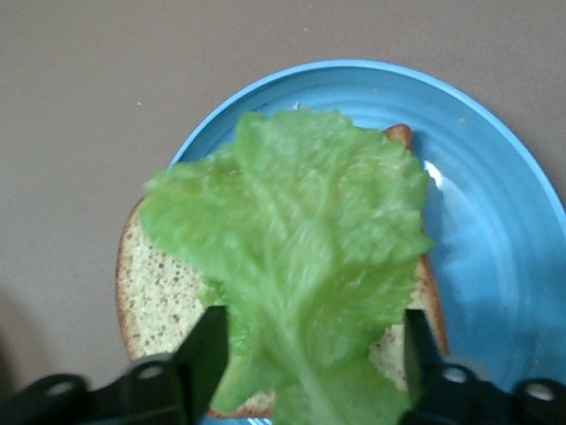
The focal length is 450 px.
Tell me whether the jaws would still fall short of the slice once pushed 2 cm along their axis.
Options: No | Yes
Yes
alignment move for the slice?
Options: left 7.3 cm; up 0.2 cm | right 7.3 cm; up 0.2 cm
left 7.3 cm; up 0.2 cm
